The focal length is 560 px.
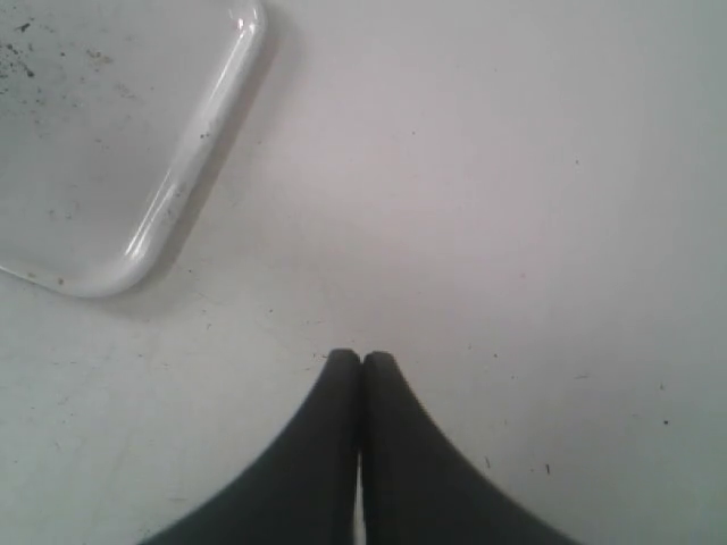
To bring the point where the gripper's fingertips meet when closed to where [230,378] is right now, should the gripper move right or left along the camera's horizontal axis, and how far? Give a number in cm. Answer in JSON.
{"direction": "left", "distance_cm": 6.6}

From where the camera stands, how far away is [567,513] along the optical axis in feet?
0.984

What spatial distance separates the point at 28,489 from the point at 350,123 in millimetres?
242

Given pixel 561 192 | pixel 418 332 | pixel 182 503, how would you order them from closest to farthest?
pixel 182 503
pixel 418 332
pixel 561 192

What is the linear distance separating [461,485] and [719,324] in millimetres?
334

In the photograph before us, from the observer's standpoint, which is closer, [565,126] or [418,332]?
[418,332]

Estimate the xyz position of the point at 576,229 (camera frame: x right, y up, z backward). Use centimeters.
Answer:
(12.7, 1.1, -33.3)

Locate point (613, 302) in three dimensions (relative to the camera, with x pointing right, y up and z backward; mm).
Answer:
(147, -31, -329)

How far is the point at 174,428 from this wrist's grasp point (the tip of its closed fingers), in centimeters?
18.7

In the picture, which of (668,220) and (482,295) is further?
(668,220)

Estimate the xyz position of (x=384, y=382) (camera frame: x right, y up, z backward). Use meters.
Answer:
(0.004, -0.024, -0.102)

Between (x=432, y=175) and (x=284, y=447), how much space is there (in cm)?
25.9

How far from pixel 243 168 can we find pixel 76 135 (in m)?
0.085

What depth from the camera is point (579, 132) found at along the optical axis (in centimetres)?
34.7

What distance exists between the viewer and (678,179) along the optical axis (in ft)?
1.158

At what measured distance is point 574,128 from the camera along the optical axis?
1.138 feet

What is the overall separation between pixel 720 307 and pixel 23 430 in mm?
385

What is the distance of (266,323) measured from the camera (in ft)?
0.955

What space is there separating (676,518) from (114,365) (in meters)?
0.310

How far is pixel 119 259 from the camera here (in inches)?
11.10

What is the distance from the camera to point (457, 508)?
0.066m

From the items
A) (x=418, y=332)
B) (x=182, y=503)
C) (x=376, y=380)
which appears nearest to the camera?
(x=376, y=380)

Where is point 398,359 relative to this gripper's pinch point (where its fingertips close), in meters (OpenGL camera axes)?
(0.020, -0.027, -0.179)

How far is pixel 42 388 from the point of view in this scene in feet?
0.876

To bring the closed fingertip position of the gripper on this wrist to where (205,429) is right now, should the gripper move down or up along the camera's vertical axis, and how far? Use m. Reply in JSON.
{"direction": "down", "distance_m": 0.057}

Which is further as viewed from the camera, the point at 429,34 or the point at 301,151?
the point at 429,34

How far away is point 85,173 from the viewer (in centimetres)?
28.8
